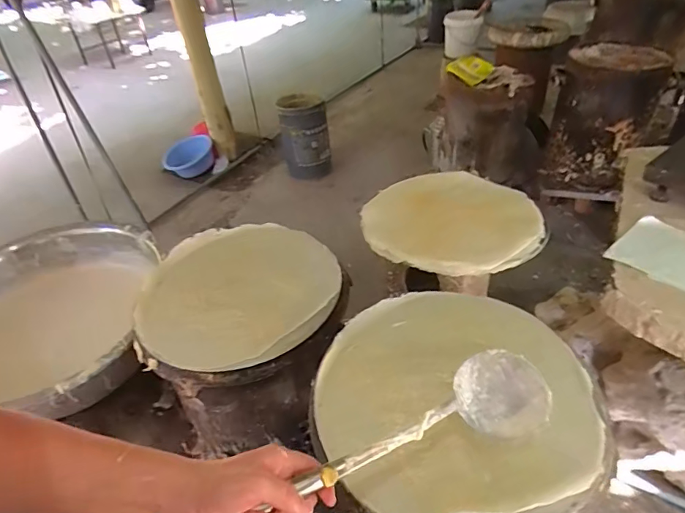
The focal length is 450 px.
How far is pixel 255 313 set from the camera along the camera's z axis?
0.824 metres

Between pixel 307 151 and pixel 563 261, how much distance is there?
1619mm

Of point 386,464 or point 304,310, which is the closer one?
point 386,464

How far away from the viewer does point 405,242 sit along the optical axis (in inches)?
38.00

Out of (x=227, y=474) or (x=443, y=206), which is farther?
(x=443, y=206)

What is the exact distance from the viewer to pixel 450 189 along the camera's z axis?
110.0 cm

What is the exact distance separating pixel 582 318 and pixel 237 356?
1.091 meters

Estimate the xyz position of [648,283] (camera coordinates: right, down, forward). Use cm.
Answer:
(62.1, 5.4, 91.4)

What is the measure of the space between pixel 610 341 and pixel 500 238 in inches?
23.13

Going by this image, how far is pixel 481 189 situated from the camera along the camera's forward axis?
1.091 meters

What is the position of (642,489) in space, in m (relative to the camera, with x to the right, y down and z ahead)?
(0.877, 0.682, 1.316)

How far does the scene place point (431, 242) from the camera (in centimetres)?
95.7

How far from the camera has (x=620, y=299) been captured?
0.918 m

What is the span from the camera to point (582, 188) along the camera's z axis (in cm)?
214.3

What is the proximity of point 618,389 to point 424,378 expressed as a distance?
84.0 centimetres

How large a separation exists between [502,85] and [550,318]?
121.3 cm

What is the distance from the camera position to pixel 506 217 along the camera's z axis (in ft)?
3.247

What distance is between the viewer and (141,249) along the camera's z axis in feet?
3.913

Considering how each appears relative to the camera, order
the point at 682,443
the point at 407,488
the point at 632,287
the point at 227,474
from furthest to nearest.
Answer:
the point at 682,443
the point at 632,287
the point at 407,488
the point at 227,474

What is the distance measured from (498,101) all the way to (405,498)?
6.563 ft

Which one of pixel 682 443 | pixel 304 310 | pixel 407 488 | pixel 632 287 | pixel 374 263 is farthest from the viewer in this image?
pixel 374 263

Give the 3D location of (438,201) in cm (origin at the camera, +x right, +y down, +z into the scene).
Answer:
(22.7, -13.1, 106.9)

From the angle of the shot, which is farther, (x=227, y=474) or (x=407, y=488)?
(x=407, y=488)
